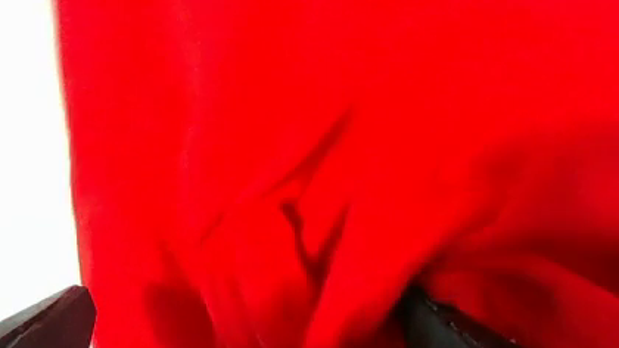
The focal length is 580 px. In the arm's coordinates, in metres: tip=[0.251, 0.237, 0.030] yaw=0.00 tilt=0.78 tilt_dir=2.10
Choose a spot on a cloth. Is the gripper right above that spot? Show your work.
Cloth: pixel (348, 87)
Where the gripper would land: (247, 299)
Offset right in the picture: about 0.022 m
Offset up in the picture: about 0.053 m
Picture right, in the arm's axes = (cos(yaw), sin(yaw)) = (cos(0.00), sin(0.00)) = (1.000, 0.000)
Picture up, in the arm's axes = (-sin(yaw), cos(yaw)) = (0.000, 1.000)
Move = offset right * picture right + offset up * picture up = 0.022 * (1.000, 0.000) + 0.053 * (0.000, 1.000) = (0.022, 0.053) m
New position = tip + move = (0.251, 0.237) + (0.022, 0.053) = (0.273, 0.290) m
Length of the move = sqrt(0.022^2 + 0.053^2) = 0.057 m
Lined up (within 0.02 m)? 0.057 >= 0.02, so no
